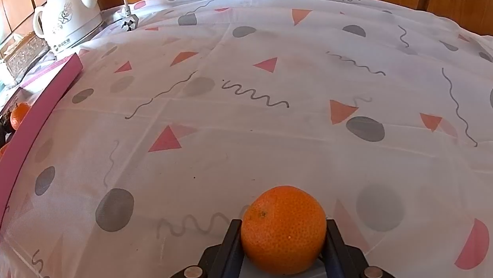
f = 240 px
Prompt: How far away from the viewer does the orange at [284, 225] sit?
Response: about 9.6 cm

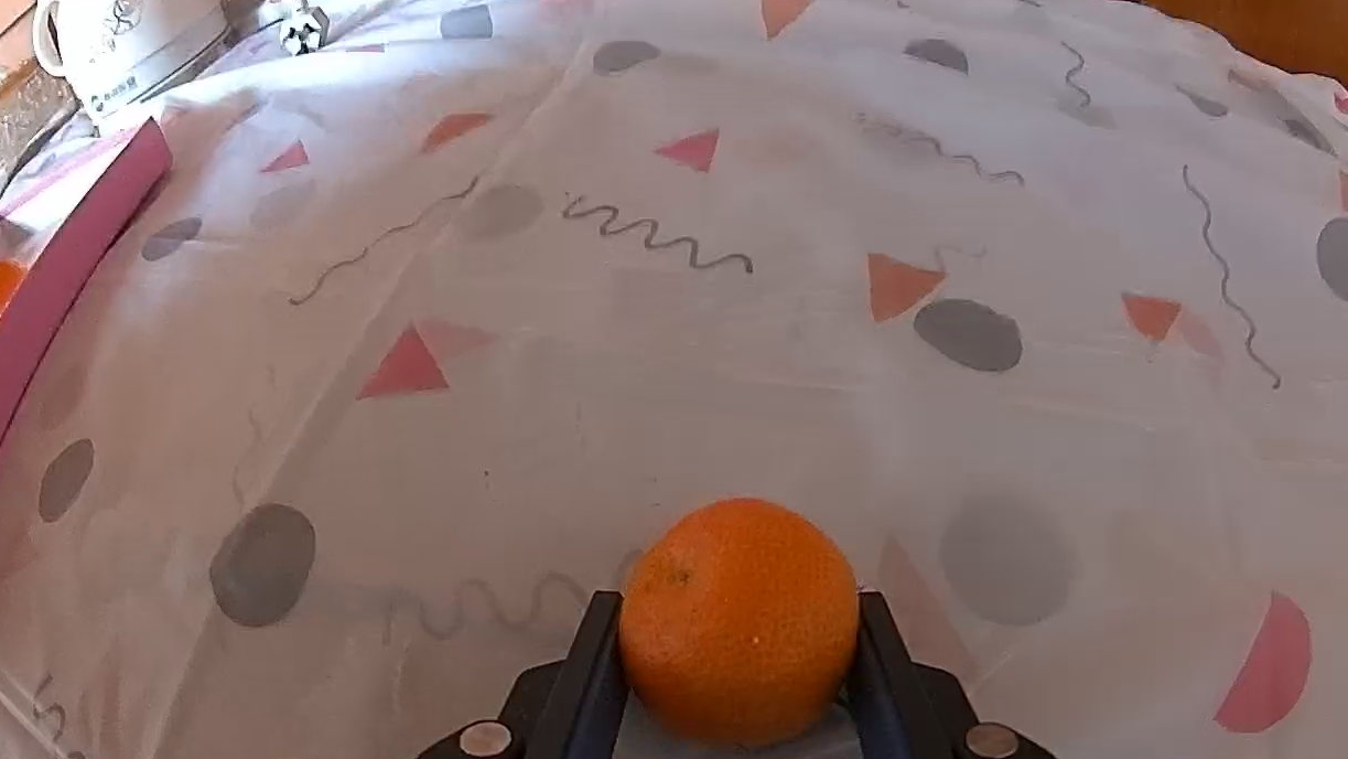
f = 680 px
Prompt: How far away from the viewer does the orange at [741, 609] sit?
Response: about 9.6 cm

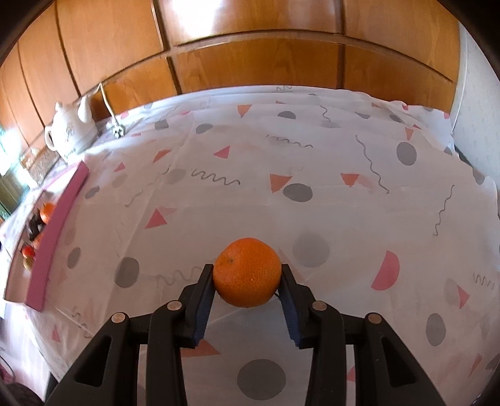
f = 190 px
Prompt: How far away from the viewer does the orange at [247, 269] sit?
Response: about 9.6 cm

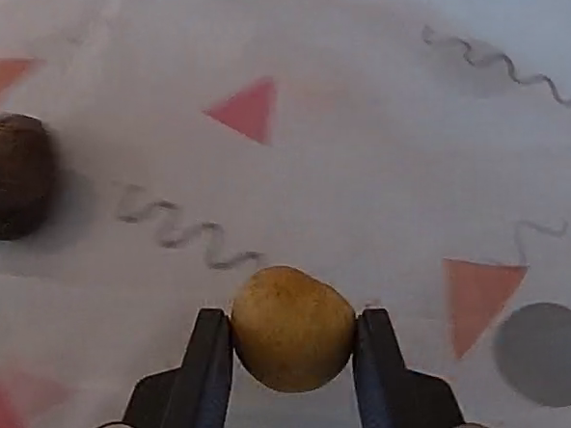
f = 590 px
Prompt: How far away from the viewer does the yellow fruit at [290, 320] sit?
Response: about 11.2 cm

